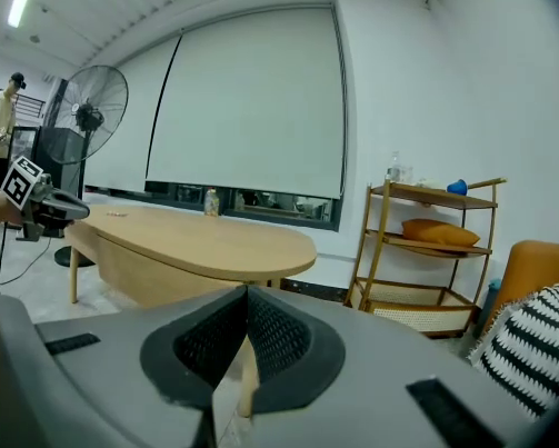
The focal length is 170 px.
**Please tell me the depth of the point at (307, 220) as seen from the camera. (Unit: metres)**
~1.290 metres

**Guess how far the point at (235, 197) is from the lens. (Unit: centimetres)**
~136.7 centimetres

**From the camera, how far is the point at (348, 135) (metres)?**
~1.027 metres

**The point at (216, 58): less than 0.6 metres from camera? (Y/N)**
N

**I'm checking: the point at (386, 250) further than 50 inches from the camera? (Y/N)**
N

